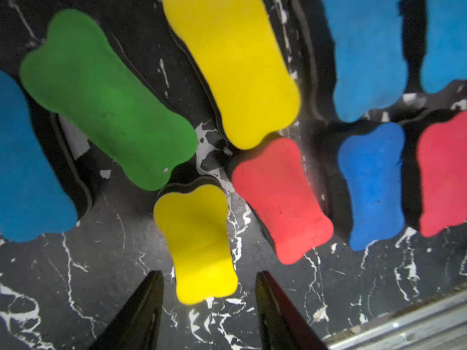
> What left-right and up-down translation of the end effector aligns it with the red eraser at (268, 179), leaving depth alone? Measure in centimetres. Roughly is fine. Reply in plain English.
The alignment correction needed for the red eraser at (268, 179) in the gripper's own frame is 3 centimetres right and 4 centimetres up.
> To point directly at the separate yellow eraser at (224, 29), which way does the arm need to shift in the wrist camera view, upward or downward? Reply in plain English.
As shown by the wrist cam, the gripper reaches the separate yellow eraser at (224, 29) in aim by moving up.
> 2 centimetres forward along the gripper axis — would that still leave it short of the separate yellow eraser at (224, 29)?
yep
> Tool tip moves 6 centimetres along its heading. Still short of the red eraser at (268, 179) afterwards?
nope
